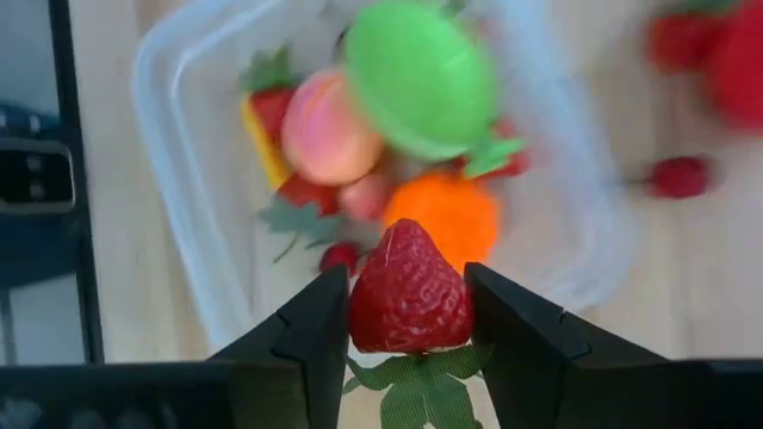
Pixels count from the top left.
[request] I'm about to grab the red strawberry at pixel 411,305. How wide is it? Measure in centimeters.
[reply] Around 2.7cm.
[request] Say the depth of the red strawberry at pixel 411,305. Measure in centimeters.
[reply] Around 8.9cm.
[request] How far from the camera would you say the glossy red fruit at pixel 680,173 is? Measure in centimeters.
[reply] Around 15.9cm.
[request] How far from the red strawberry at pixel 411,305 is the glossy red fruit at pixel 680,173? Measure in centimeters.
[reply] Around 14.1cm.
